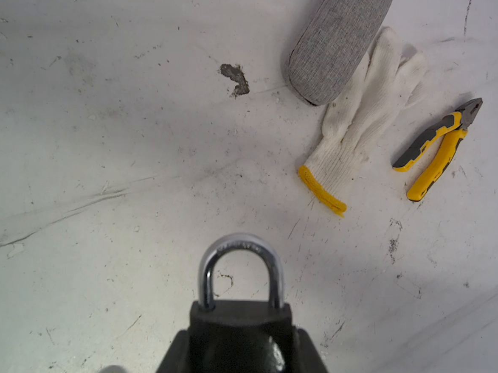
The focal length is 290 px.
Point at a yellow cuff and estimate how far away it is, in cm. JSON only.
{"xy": [339, 207], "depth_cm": 29.2}
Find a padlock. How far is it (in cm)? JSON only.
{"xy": [240, 331], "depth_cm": 8.5}
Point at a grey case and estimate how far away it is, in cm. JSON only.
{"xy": [339, 34], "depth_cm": 25.6}
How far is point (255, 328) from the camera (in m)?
0.085
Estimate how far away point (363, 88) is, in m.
0.303
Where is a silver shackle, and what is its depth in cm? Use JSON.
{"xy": [237, 241], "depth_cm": 9.6}
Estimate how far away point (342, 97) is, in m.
0.293
